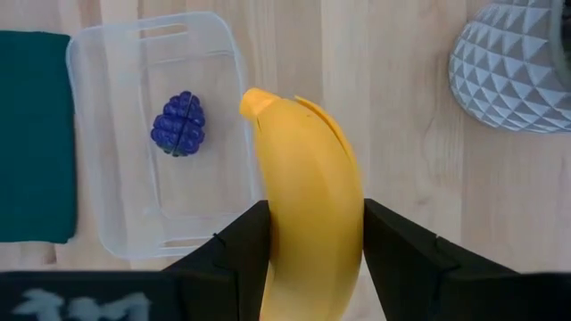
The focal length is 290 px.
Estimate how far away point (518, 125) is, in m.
0.235
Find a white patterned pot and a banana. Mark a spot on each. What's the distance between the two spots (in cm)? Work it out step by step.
White patterned pot: pixel (510, 74), depth ≈ 20.0 cm
Banana: pixel (306, 157), depth ≈ 8.9 cm
Difference across the image ≈ 16.1 cm
Depth difference = 20.0 - 8.9 = 11.1 cm
Straight-line distance = sqrt(difference across the image^2 + depth difference^2) = sqrt(16.1^2 + 11.1^2) = 19.6 cm
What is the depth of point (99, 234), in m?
0.341
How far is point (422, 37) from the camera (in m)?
0.286
